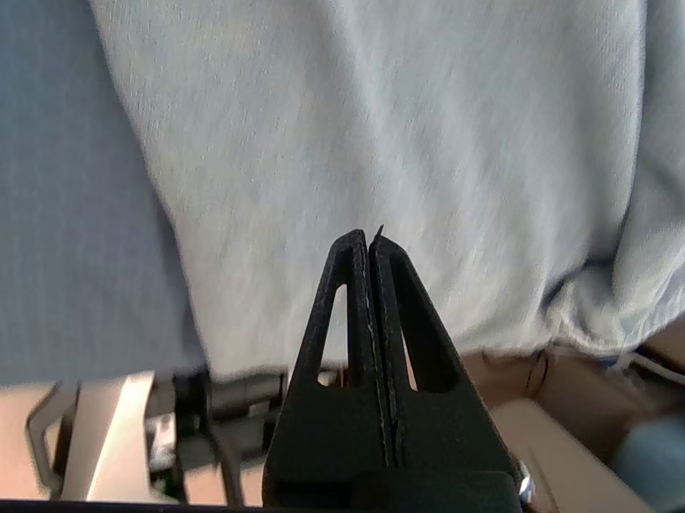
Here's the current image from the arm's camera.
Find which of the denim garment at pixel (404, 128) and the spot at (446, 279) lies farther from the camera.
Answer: the spot at (446, 279)
